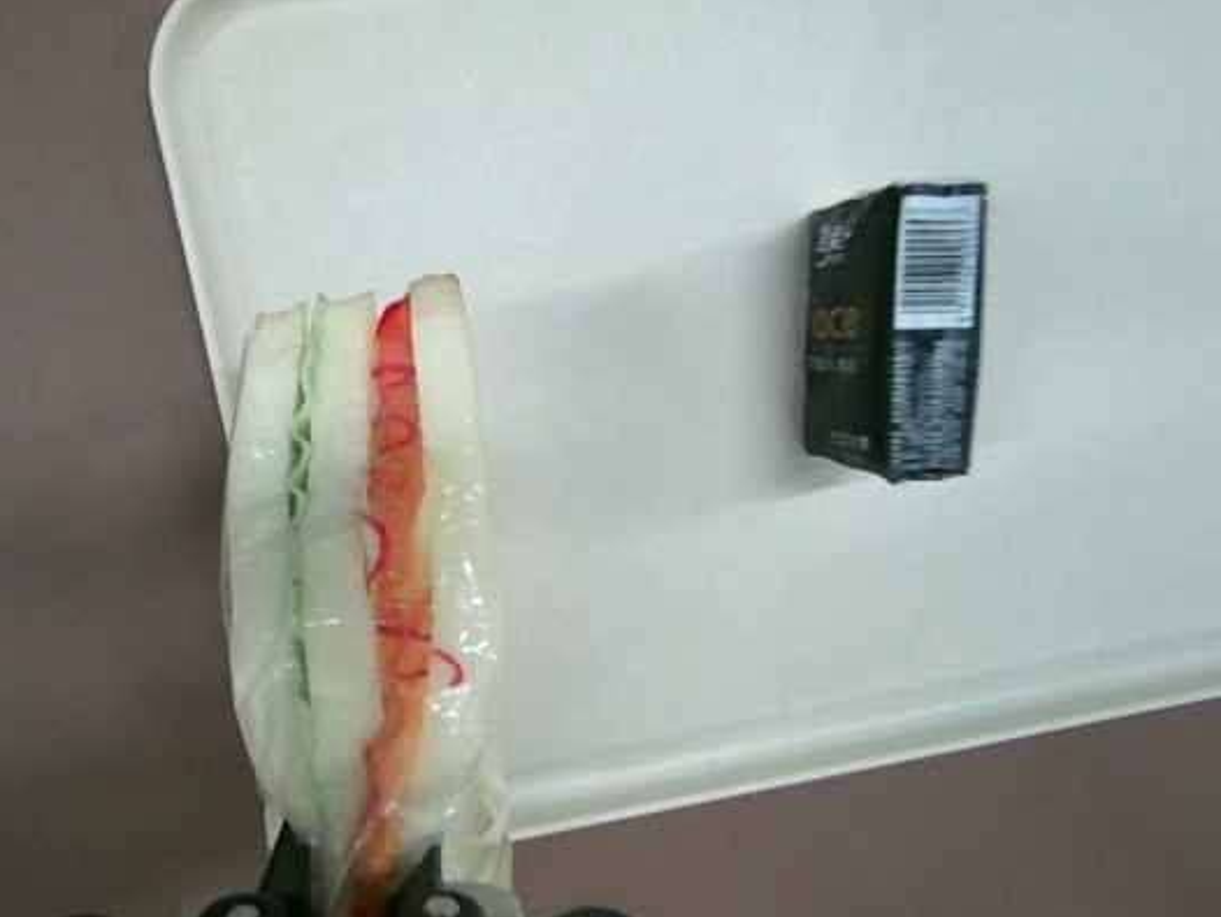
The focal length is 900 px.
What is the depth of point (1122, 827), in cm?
31.5
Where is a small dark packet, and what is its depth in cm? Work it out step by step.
Pixel: (892, 251)
Edge pixels: (886, 476), (899, 184)
Size in the image = √((899 - 886)² + (476 - 184)²) = 292 px
Actual size ≈ 7.3 cm
Distance = focal length × actual size / size in the image = 900 × 7.3 / 292 = 22.5 cm
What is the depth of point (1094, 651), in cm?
30.3
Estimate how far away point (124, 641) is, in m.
0.282
